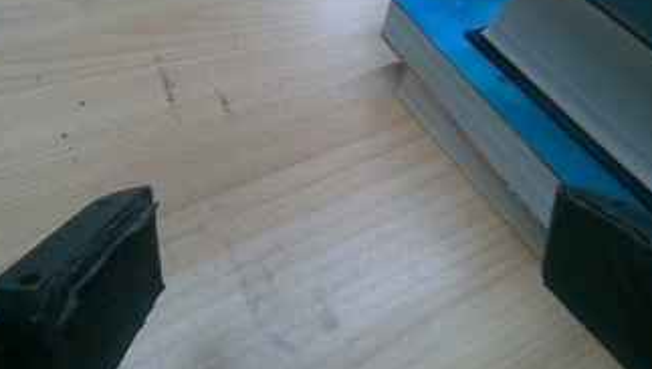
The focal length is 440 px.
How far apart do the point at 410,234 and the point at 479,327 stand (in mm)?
38

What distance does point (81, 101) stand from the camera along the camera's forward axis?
0.177 m

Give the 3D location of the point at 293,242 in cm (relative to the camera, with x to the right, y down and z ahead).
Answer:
(-1.2, 2.1, 15.5)

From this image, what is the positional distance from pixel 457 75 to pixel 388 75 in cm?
4.9

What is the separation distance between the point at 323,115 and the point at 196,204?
0.066 meters

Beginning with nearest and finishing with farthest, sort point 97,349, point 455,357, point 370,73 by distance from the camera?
1. point 97,349
2. point 455,357
3. point 370,73

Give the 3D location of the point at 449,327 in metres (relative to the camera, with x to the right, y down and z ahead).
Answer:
(0.040, 0.047, 0.146)

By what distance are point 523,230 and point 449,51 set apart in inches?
2.83

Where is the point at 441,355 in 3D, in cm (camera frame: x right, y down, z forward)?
(3.6, 5.4, 14.1)

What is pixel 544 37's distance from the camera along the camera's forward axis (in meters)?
0.151

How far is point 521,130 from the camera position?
0.484 feet

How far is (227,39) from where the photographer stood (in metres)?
0.207

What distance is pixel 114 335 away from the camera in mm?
73

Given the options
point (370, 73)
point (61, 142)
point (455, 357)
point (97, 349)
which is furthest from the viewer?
point (370, 73)

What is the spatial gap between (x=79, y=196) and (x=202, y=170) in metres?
0.045

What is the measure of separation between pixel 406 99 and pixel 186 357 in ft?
0.441

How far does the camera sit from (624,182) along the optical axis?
0.140m

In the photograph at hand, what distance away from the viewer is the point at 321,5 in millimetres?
229

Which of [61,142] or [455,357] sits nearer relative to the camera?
[455,357]

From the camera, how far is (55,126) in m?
0.170

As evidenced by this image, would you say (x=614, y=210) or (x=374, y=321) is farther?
(x=374, y=321)

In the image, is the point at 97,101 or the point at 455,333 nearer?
the point at 455,333

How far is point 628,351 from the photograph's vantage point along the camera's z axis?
0.068m
